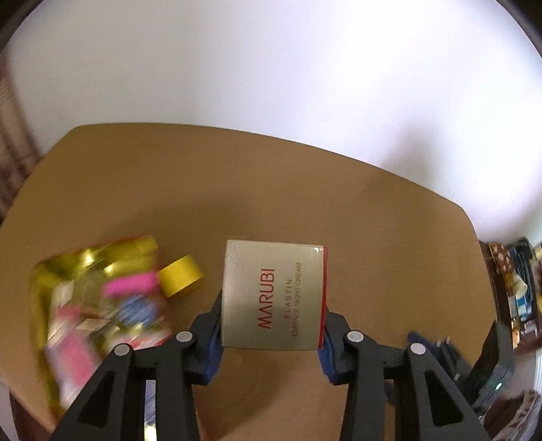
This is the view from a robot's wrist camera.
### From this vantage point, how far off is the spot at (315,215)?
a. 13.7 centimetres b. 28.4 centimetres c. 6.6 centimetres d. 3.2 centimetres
b.

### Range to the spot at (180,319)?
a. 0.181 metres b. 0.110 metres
a.

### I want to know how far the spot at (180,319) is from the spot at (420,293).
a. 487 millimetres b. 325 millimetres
b.

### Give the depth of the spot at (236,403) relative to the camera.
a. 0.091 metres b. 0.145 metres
b.

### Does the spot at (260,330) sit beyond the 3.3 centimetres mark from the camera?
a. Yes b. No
a.

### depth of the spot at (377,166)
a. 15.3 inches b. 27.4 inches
a.

